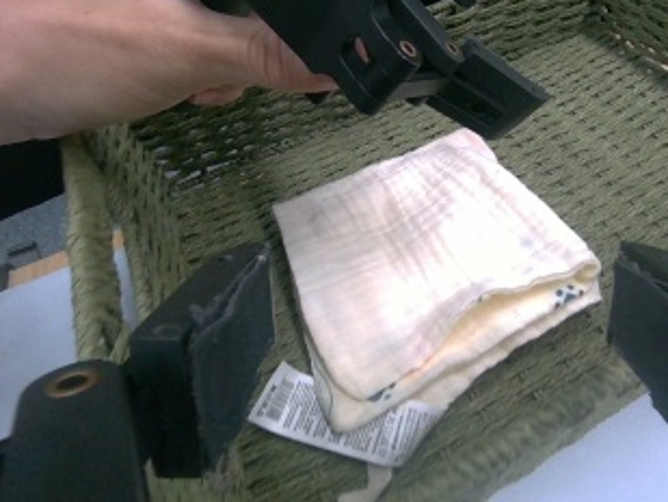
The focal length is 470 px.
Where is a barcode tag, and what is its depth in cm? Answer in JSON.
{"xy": [377, 431], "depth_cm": 20.7}
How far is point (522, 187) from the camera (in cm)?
24.8
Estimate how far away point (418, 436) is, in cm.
20.7
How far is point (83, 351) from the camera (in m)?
0.126
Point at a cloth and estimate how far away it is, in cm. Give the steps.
Location: (431, 252)
Endpoints: (305, 329), (562, 222)
Apparent span = √((562 − 305)² + (329 − 222)²) = 278 px
Physical span ≈ 13.6 cm
Distance = focal length × physical span / apparent span = 470 × 13.6 / 278 = 23.0 cm
